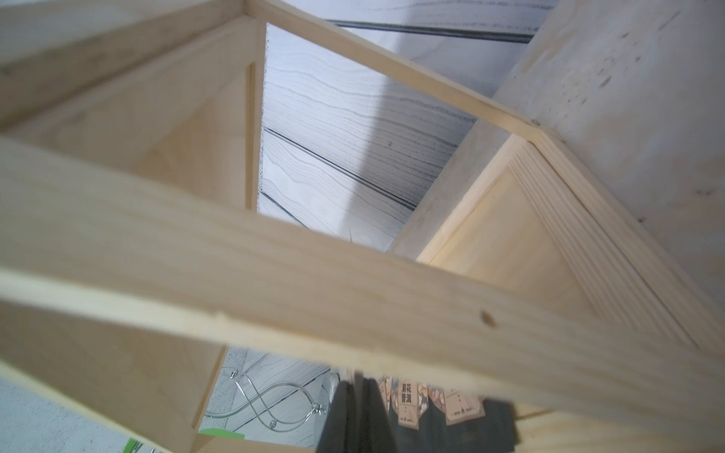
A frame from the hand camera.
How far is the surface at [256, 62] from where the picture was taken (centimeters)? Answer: roughly 15.9 cm
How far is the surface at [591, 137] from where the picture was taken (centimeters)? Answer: roughly 15.5 cm
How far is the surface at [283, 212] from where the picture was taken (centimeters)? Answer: roughly 49.7 cm
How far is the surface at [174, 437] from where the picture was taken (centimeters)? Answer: roughly 19.8 cm
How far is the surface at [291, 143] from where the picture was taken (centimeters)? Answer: roughly 38.5 cm
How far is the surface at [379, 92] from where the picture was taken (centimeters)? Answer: roughly 31.0 cm
